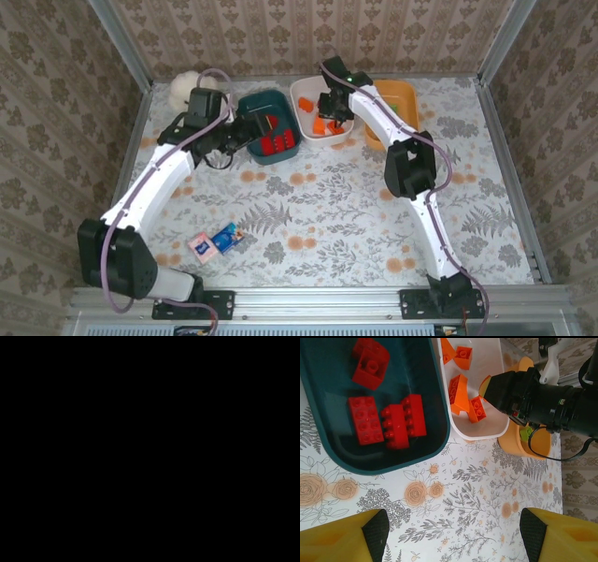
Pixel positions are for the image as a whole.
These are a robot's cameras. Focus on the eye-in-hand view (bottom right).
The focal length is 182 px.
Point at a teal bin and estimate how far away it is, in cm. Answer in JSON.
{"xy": [328, 445], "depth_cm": 17.8}
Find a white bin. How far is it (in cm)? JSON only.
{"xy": [491, 357], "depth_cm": 39.7}
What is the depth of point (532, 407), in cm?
25.2
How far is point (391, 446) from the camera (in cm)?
26.0
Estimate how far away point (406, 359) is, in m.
0.300
